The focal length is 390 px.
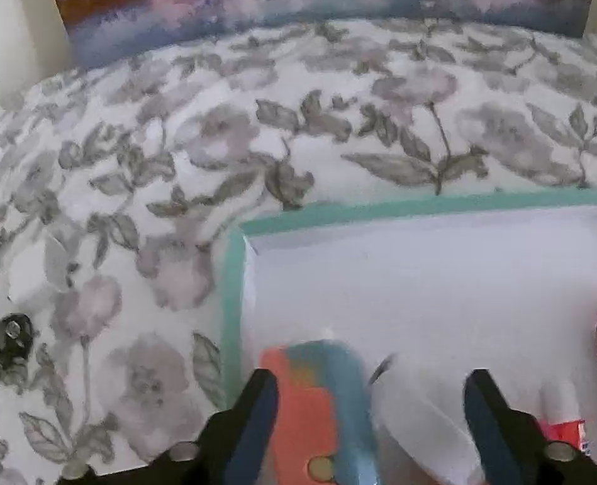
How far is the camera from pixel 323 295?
0.204 meters

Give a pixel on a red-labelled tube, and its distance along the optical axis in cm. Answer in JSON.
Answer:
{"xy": [562, 422], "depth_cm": 13.6}

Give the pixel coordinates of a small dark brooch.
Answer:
[0, 346]

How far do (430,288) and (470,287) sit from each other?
22 mm

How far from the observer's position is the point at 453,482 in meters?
0.113

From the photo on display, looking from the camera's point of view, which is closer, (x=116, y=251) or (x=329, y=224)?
(x=329, y=224)

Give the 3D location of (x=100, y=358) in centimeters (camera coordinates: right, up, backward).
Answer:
(-12.8, -6.9, -21.4)

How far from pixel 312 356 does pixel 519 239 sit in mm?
145

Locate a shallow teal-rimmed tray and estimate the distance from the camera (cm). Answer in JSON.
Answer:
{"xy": [235, 287], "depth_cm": 19.7}

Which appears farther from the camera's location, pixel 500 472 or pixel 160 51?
pixel 160 51

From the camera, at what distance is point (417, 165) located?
0.240 m

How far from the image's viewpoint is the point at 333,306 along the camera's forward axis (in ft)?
0.657

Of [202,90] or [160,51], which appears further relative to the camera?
[160,51]

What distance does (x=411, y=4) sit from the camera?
0.326m

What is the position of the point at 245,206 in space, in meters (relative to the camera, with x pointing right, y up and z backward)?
(-0.034, 0.023, -0.245)

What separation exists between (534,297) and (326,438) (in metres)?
0.139

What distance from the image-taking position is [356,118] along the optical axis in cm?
27.0

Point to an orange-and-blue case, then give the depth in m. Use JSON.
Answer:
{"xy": [320, 431], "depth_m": 0.127}

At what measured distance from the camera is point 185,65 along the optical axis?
0.349 meters

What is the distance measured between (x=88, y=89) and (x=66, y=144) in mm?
90

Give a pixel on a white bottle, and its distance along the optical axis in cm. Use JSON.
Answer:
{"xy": [421, 431], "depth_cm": 12.0}

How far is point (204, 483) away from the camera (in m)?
0.067
